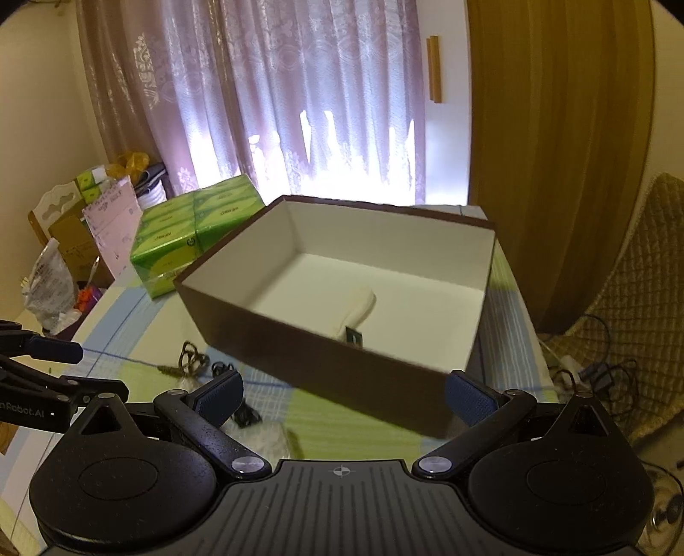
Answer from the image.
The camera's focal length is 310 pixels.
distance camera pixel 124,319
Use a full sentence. The depth of pixel 124,319 is 19.2 inches.
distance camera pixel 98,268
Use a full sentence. The depth of pixel 98,268 is 39.5 inches.
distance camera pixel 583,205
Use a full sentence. The depth of pixel 583,205 is 23.1 inches.
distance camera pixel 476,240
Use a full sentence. The depth of pixel 476,240 is 15.2 inches.
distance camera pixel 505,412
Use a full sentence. The depth of pixel 505,412 is 2.9 inches.
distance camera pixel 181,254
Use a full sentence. The depth of pixel 181,254 is 19.4 inches.
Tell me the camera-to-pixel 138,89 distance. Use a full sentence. Along the camera's viewing axis, pixel 138,89 is 46.3 inches out.
